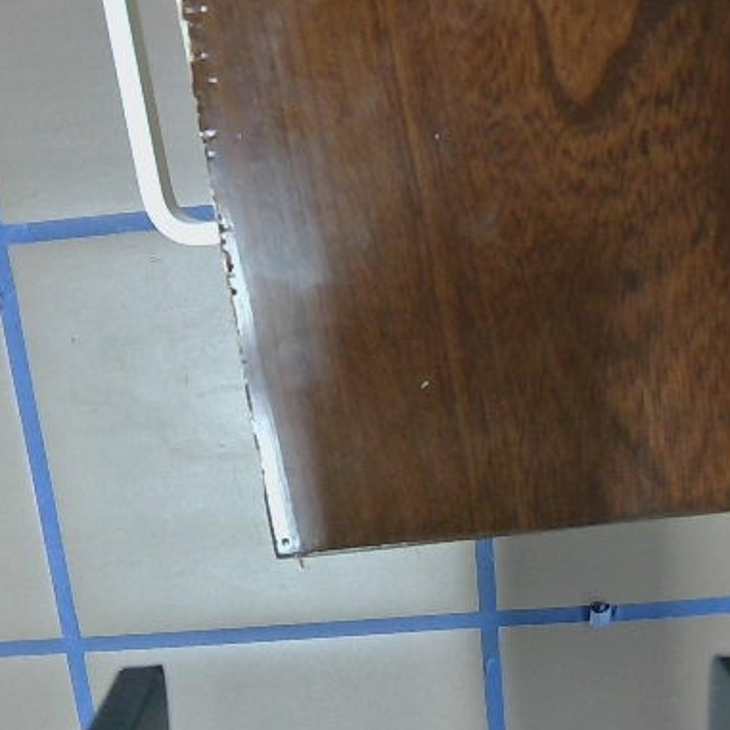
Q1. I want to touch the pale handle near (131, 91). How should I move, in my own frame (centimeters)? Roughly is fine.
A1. Left by 9 cm, up by 13 cm, forward by 15 cm

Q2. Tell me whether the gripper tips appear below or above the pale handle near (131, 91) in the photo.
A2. Below

